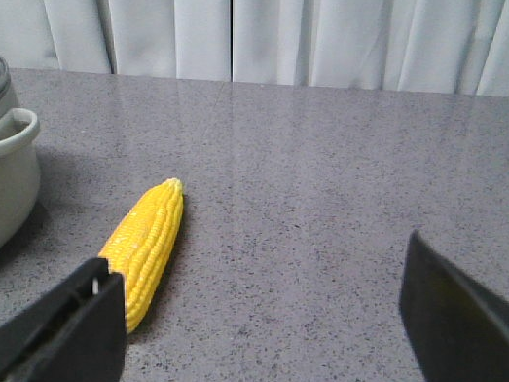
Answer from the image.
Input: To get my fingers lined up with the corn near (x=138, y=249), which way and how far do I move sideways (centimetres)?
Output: About 9.0 centimetres to the left.
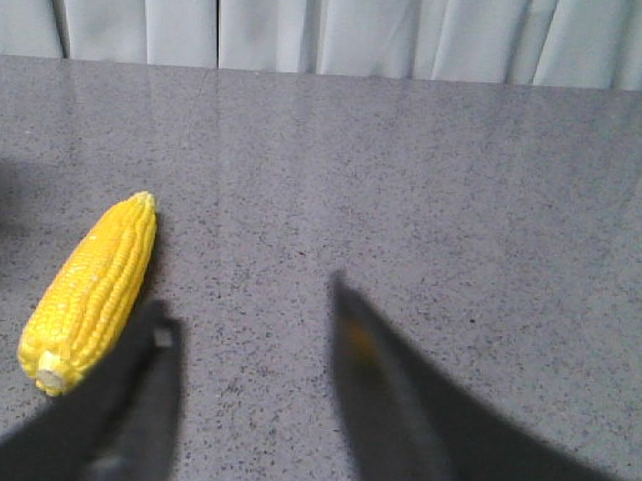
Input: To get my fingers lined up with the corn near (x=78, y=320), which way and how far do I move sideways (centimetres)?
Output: About 9.5 centimetres to the left.
